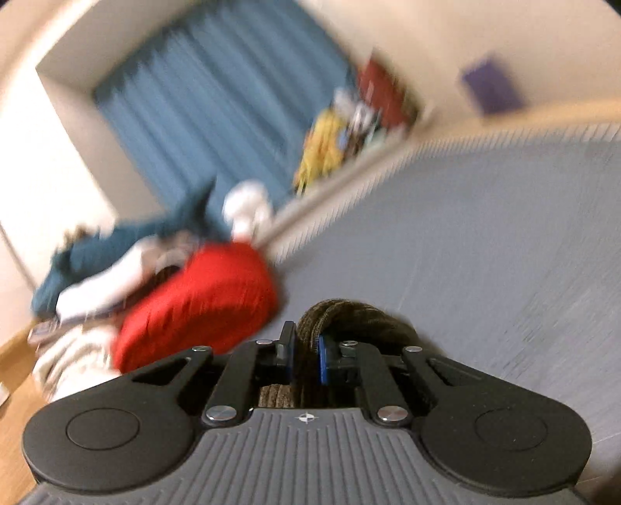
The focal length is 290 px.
(1) I want to know how far the spot at pixel (202, 54) is from the camera.
(A) 9.8 feet
(B) 17.8 feet
(C) 5.4 feet
Solution: C
(2) Report the point-to-point distance between the spot at pixel (262, 204) and the spot at pixel (272, 49).
(A) 8.7 feet
(B) 4.3 feet
(C) 2.2 feet
Solution: B
(3) Next: the spot at pixel (152, 121) or the spot at pixel (194, 237), which is closer to the camera?
(A) the spot at pixel (194, 237)
(B) the spot at pixel (152, 121)
Solution: A
